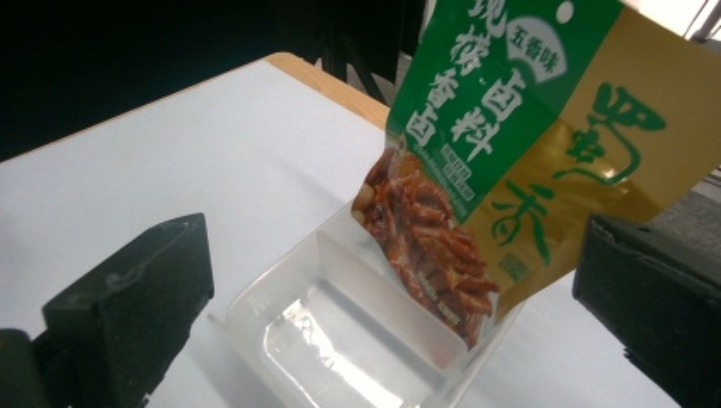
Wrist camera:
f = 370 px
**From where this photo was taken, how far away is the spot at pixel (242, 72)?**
0.541 metres.

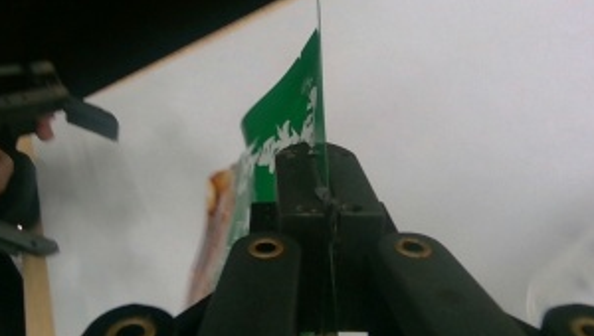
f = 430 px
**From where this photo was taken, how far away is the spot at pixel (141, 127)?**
0.385 metres.

